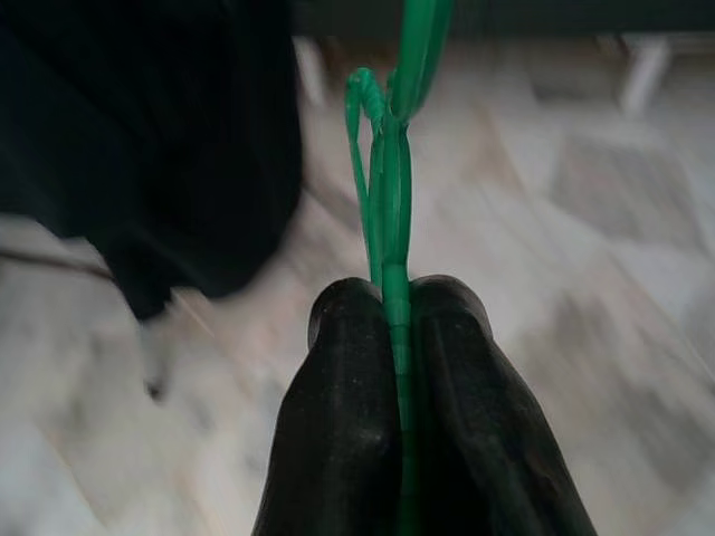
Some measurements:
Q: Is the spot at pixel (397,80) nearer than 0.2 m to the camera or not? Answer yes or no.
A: yes
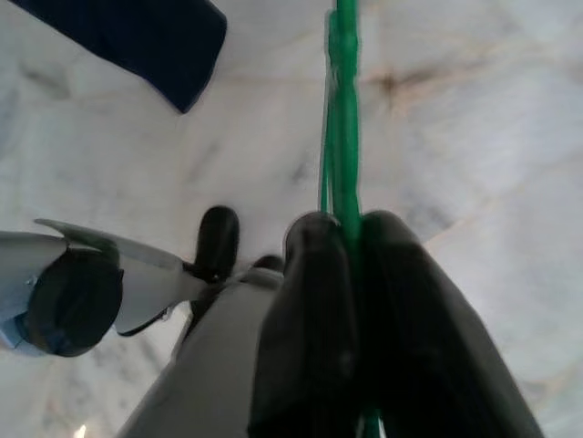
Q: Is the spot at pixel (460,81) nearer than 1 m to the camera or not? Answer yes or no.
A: yes
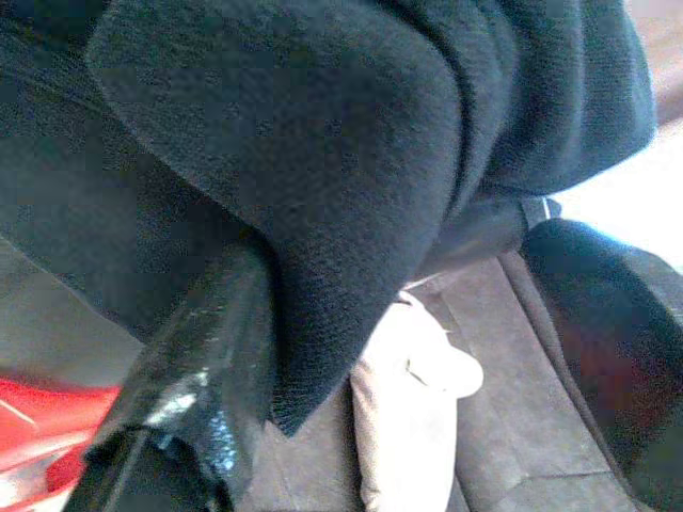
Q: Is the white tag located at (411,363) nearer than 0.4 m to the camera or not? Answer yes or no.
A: no
